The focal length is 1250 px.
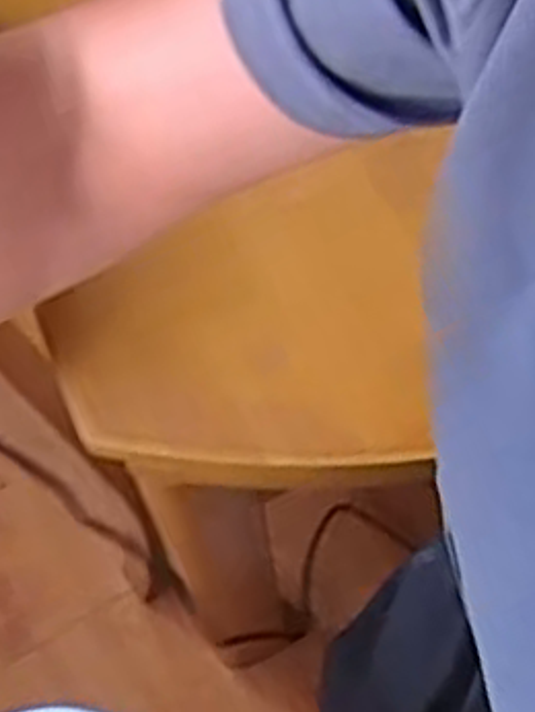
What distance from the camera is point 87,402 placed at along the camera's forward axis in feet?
2.659

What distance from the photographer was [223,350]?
811mm

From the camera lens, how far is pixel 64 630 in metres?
1.517

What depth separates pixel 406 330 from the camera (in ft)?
2.666

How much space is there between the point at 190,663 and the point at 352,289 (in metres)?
0.787

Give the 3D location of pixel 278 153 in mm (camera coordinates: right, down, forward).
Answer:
(3, -62, 375)

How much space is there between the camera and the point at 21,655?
1504mm

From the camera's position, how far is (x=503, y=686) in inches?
18.95

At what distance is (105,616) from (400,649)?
2.710ft

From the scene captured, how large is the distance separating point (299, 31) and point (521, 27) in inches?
2.52

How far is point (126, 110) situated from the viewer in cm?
36.3

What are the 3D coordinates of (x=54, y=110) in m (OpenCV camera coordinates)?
(-0.062, -0.072, 0.362)

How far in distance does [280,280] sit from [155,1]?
46.0 centimetres

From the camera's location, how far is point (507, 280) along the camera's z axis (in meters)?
0.360

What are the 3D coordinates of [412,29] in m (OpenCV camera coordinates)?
(0.038, -0.085, 0.319)

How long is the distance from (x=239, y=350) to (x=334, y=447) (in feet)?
0.285

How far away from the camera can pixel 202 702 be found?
57.87 inches

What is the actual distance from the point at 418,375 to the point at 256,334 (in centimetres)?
10.8
